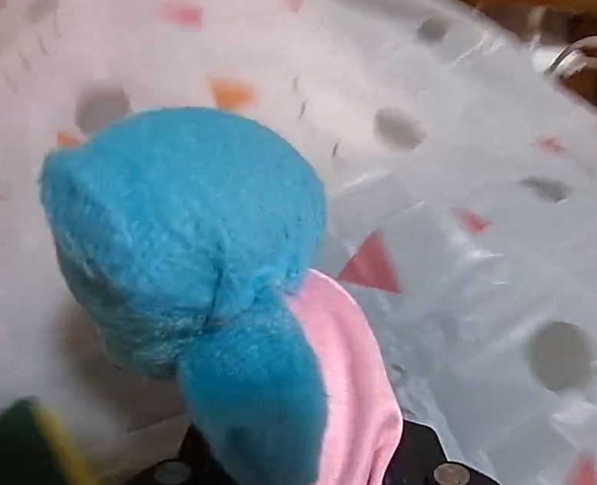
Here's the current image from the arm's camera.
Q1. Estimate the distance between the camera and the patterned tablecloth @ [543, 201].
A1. Approx. 24.4 centimetres.

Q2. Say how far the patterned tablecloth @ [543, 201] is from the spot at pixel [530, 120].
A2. Approx. 10.7 centimetres.

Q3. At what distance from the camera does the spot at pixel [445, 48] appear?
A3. Approx. 38.0 centimetres.

